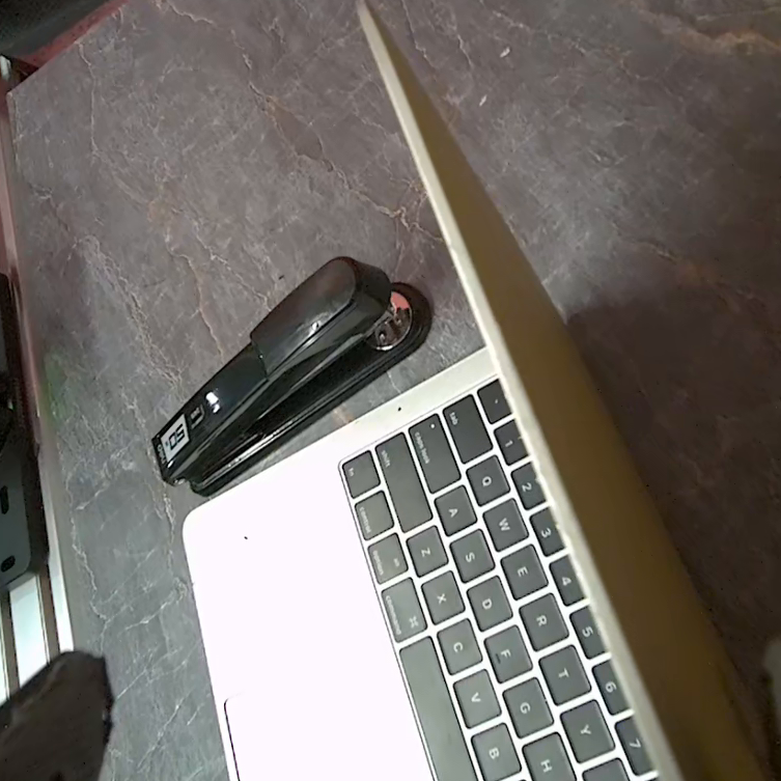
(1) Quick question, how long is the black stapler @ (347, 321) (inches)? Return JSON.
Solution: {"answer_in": 5.9}
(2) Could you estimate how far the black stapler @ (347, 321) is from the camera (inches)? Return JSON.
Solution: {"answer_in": 12.2}
